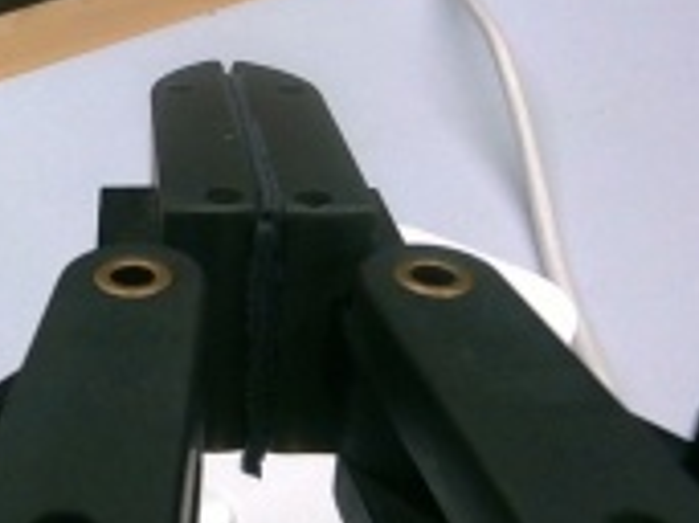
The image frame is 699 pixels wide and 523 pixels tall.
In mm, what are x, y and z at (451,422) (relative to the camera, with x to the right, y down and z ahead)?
(7, 11, 65)

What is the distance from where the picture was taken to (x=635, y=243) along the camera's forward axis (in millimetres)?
329

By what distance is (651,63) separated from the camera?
41.4 centimetres

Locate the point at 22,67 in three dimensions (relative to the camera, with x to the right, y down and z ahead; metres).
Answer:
(-0.169, -0.100, 0.432)

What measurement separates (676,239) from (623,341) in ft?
0.18

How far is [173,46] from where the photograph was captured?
0.41 m

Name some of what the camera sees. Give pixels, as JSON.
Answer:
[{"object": "cord", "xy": [517, 108]}]

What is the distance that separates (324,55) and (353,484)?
34.8 centimetres

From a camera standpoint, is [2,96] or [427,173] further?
[2,96]

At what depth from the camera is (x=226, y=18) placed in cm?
43.9

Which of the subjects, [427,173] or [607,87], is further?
[607,87]

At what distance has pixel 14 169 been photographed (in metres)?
0.34

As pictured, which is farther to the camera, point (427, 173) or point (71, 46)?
point (71, 46)

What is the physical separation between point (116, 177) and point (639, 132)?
207mm

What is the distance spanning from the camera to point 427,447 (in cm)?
6.9

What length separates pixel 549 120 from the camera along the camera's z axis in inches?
15.00

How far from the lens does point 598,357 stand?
28.6 cm
